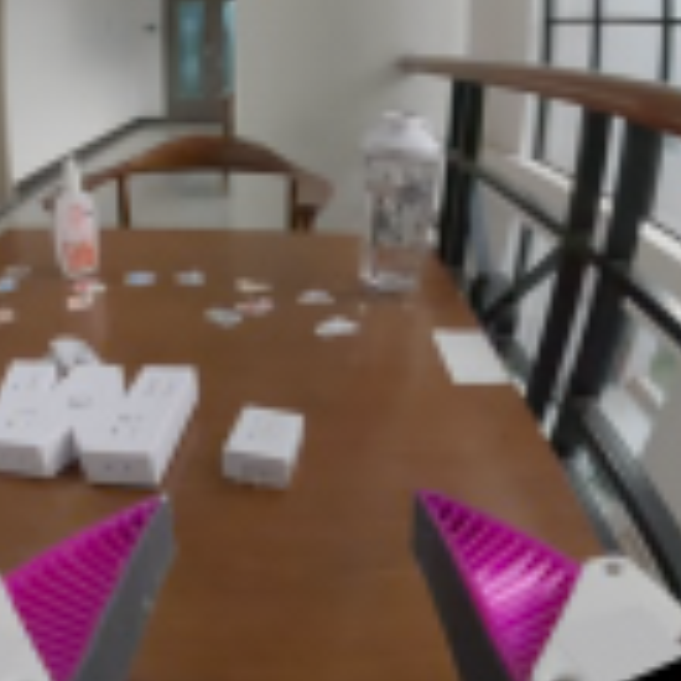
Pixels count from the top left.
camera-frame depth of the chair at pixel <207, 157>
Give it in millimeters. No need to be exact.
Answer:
1270
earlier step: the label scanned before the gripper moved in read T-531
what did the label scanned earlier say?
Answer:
it read T-531
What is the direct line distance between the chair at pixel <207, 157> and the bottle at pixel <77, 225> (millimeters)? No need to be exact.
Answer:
754
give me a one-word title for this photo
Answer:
tabletop
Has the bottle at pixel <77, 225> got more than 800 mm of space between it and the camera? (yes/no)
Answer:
no
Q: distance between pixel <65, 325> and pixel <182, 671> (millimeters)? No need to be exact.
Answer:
404
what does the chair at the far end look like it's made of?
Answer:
wood, by the look of it
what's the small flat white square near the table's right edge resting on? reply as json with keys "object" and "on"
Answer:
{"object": "flat white square", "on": "table"}
